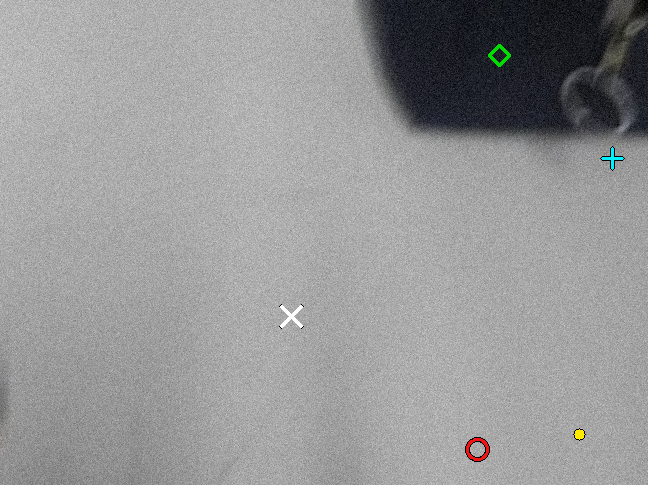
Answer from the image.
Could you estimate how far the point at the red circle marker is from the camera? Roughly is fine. 36 centimetres
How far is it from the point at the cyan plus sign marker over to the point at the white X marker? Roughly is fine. 15 centimetres
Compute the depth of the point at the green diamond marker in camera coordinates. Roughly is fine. 37 centimetres
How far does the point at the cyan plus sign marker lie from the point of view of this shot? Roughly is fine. 42 centimetres
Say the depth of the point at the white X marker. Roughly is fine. 38 centimetres
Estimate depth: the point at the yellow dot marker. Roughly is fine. 36 centimetres
